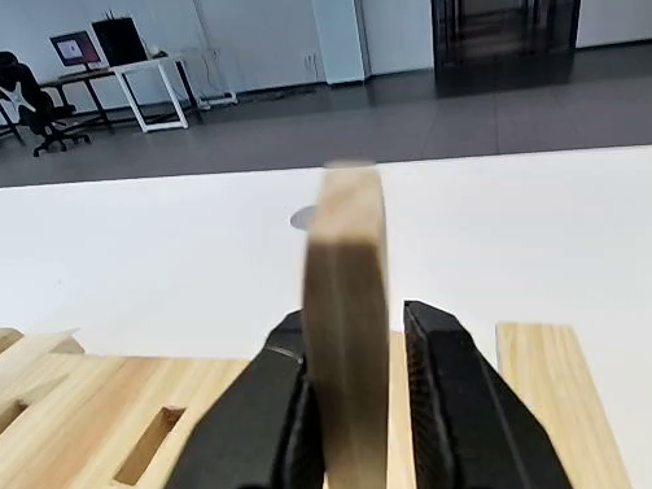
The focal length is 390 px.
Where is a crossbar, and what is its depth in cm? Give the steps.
Position in the image: (349, 283)
Endpoints: (307, 365), (389, 365)
Size in the image = 389 − 307 = 82 px
True size ≈ 1.4 cm
Distance from the camera = focal length × true size ÷ size in the image = 390 × 1.4 ÷ 82 = 6.7 cm
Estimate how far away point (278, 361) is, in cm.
7.1
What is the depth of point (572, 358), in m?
0.180
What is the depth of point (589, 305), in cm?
23.2
